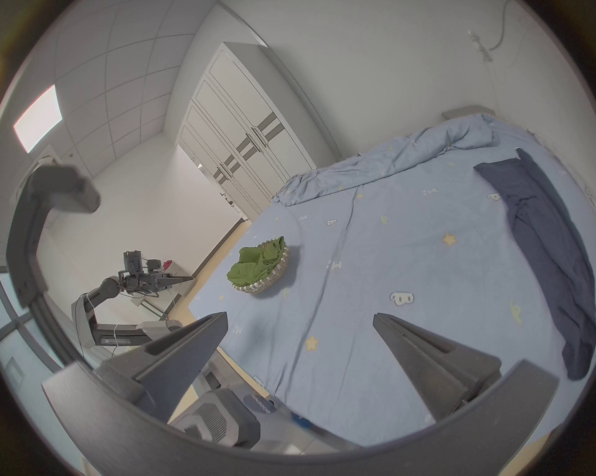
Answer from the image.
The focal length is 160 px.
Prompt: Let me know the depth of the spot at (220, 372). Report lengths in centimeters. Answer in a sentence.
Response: The spot at (220, 372) lies at roughly 37.6 centimeters from the camera.

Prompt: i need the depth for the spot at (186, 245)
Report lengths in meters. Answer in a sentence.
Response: Relative to the camera, the spot at (186, 245) sits at a depth of 2.851 meters.

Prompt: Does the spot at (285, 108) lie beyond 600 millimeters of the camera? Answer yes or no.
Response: yes

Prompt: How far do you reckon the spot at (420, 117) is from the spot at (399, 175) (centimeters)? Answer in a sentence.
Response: Between the spot at (420, 117) and the spot at (399, 175), the distance is 109.6 centimeters.

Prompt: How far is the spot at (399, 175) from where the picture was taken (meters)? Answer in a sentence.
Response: The distance between the lens and the spot at (399, 175) is 0.629 meters.

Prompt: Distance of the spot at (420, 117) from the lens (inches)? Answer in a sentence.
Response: Relative to the camera, the spot at (420, 117) sits at a depth of 39.7 inches.

